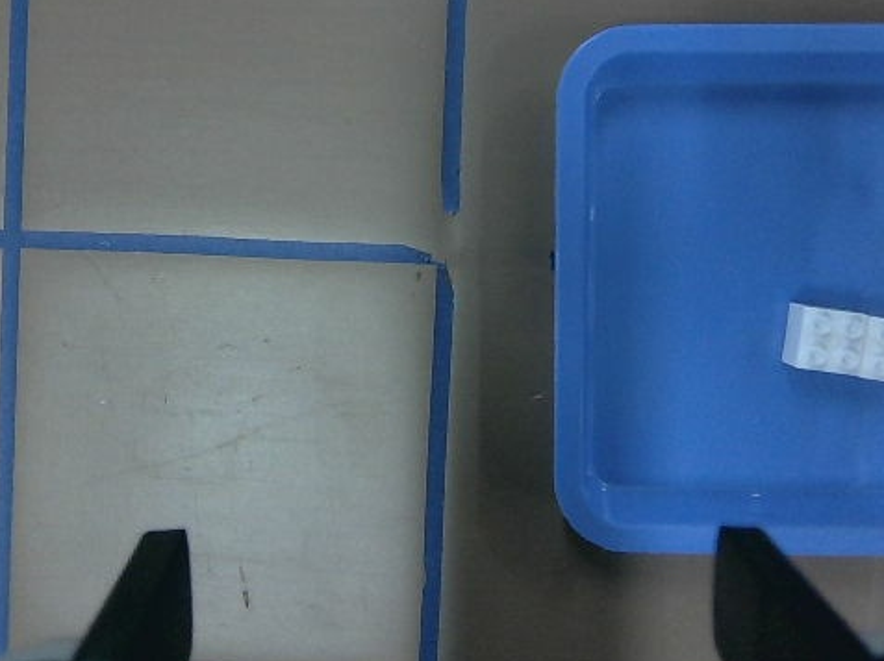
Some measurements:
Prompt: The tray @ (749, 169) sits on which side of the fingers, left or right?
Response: From what I can see, right.

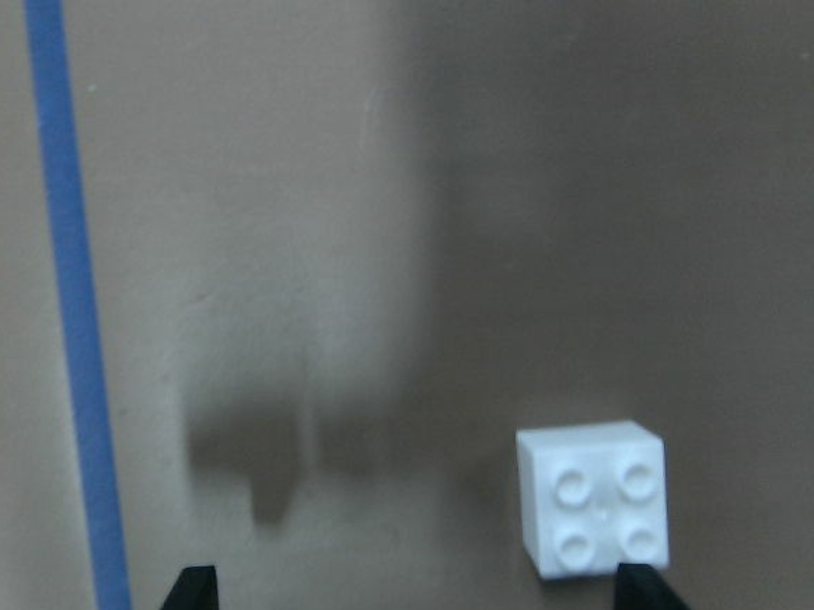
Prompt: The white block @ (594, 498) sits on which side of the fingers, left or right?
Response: From what I can see, right.

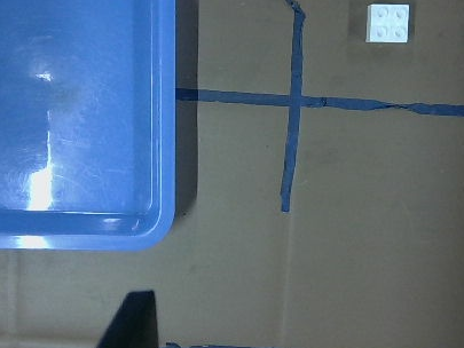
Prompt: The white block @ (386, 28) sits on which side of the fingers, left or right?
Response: From what I can see, right.

